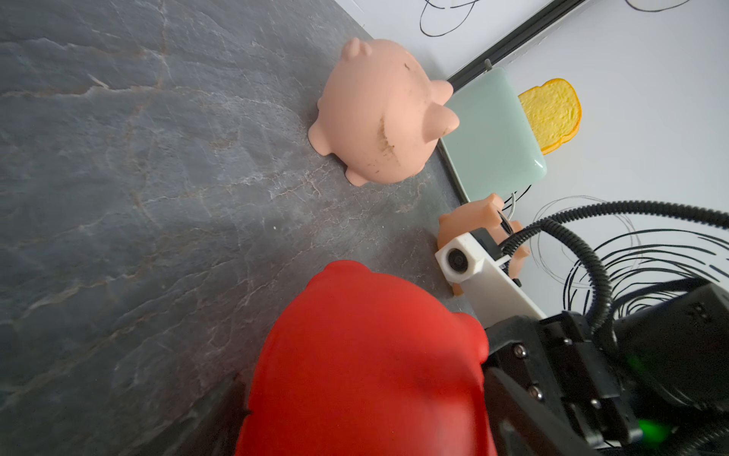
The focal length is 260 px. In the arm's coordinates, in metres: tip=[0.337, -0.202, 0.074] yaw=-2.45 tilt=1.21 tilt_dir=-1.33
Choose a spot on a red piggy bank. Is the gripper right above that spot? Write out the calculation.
Red piggy bank: at (366, 367)
Going straight down, the gripper lands at: (362, 375)
Gap right in the image ~ -0.009 m
Gap up in the image ~ 0.001 m
Image right, in the arm's axes = (cos(yaw), sin(yaw)) = (cos(-2.45), sin(-2.45)) = (-0.770, -0.638)
Image up, in the arm's axes = (-sin(yaw), cos(yaw)) = (0.638, -0.770)
Move = gap right * image right + gap up * image up = -0.009 * (-0.770, -0.638) + 0.001 * (0.638, -0.770) = (0.008, 0.005) m
New position = tip + move = (0.337, -0.202) + (0.008, 0.005) = (0.345, -0.197) m
Distance to move = sqrt(0.008**2 + 0.005**2) = 0.009 m
Lined up (within 0.02 m)? 0.009 < 0.02, so yes
